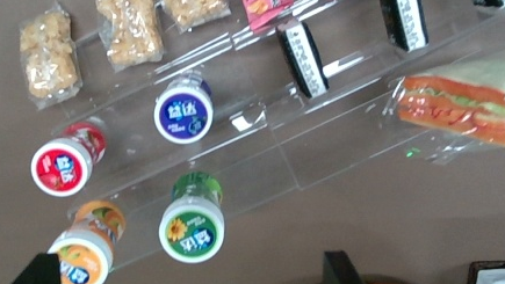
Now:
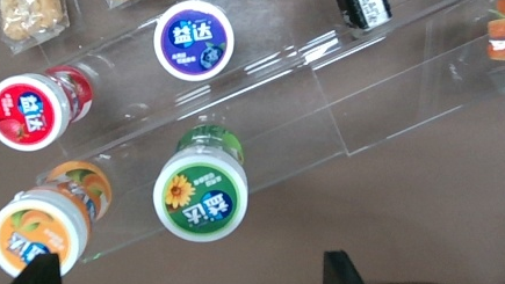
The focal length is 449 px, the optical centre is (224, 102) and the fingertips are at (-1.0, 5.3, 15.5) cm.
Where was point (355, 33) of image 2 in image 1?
[303, 100]
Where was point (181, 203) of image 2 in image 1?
[178, 237]
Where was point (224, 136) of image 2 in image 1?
[207, 181]
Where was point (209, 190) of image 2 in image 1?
[197, 228]
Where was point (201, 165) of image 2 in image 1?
[191, 211]
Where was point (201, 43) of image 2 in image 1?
[188, 117]
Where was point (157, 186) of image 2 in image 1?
[161, 225]
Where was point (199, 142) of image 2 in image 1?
[189, 192]
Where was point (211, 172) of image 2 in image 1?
[198, 216]
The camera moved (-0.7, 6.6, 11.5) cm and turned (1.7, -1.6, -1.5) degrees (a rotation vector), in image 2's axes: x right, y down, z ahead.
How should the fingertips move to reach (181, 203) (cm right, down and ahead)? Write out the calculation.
Match in image 1: (178, 237)
Lens distortion: small
Corrected for the turn = (178, 237) rotated by (-1.7, 1.6, 1.5) degrees = (187, 250)
Shift in y = 250 - 203 = 47 px
Pixels from centre = 250 - 102 = 148 px
Depth = (focal length * move down - pixels from centre * move ahead) / shift = (449 * 6.6 - 148 * 11.5) / 47 = (2963.4 - 1702) / 47 = 1261.4 / 47 = 26.8 cm
Right of the camera = (x - centre x) * depth / focal length = (181 - 224) * 26.8 / 449 = -2.6 cm
Down from the camera = (y - centre y) * depth / focal length = (203 - 102) * 26.8 / 449 = 6.0 cm
Offset = (right, down, depth) - fingertips = (-2.6, 6.0, 26.8) - (-1.0, 5.3, 15.5) = (-1.6, 0.7, 11.3) cm
Would the fingertips close on that exact spot? no
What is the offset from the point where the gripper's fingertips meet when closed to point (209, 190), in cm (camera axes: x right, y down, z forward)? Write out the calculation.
Match in image 1: (197, 228)
Lens distortion: small
Corrected for the turn = (197, 228) rotated by (-1.7, 1.6, 1.5) degrees = (206, 242)
Shift in y = 242 - 190 = 52 px
Pixels from centre = 242 - 102 = 140 px
Depth = (focal length * move down - pixels from centre * move ahead) / shift = (449 * 6.6 - 140 * 11.5) / 52 = (2963.4 - 1610) / 52 = 1353.4 / 52 = 26.0 cm
Right of the camera = (x - centre x) * depth / focal length = (209 - 224) * 26.0 / 449 = -0.9 cm
Down from the camera = (y - centre y) * depth / focal length = (190 - 102) * 26.0 / 449 = 5.1 cm
Offset = (right, down, depth) - fingertips = (-0.9, 5.1, 26.0) - (-1.0, 5.3, 15.5) = (0.1, -0.2, 10.5) cm
Would the fingertips close on that exact spot? no
